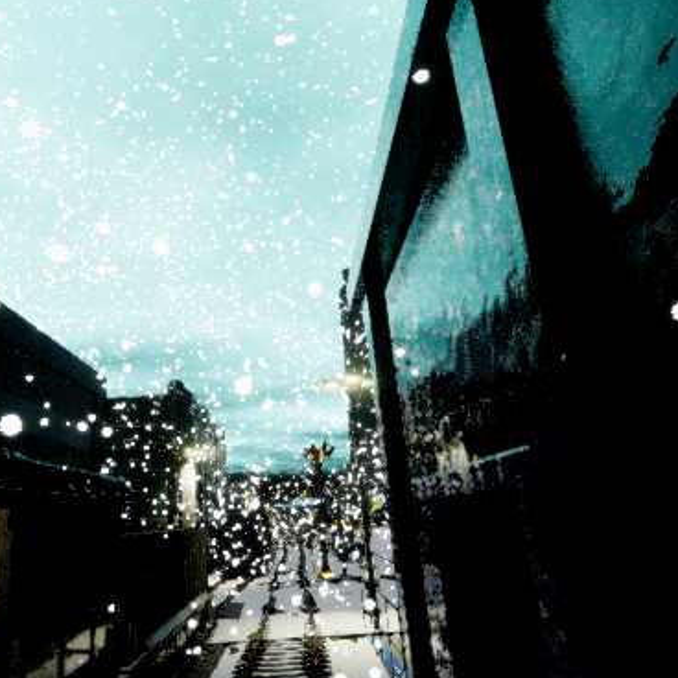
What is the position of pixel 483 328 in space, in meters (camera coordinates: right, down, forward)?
(1.99, -0.17, 8.58)

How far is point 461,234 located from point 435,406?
380 centimetres

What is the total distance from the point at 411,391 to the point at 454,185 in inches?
225

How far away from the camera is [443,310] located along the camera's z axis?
10590 mm

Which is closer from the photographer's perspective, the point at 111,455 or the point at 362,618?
the point at 362,618

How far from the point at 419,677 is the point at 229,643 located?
11.4 m

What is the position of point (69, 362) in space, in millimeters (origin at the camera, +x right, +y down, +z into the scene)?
(-10514, 873, 21935)

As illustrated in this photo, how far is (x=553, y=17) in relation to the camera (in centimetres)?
581

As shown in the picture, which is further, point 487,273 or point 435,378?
point 435,378

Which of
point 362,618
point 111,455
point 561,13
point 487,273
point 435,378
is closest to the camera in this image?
point 561,13

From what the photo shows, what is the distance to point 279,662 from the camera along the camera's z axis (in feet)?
63.0

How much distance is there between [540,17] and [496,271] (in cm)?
258

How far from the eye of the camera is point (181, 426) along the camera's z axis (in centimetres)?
4901

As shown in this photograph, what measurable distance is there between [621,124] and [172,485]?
43.1 metres

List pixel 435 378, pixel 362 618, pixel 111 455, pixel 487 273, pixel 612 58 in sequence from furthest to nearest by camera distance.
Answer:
pixel 111 455
pixel 362 618
pixel 435 378
pixel 487 273
pixel 612 58

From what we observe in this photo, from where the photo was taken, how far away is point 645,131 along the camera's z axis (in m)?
4.63

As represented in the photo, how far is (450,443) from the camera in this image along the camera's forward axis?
34.5 feet

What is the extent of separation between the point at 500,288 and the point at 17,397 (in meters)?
16.8

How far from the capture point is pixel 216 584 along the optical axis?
137ft

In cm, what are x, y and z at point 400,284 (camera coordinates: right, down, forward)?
(139, -131, 1404)

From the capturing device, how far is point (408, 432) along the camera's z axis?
1460 centimetres

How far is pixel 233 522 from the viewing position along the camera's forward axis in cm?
4713
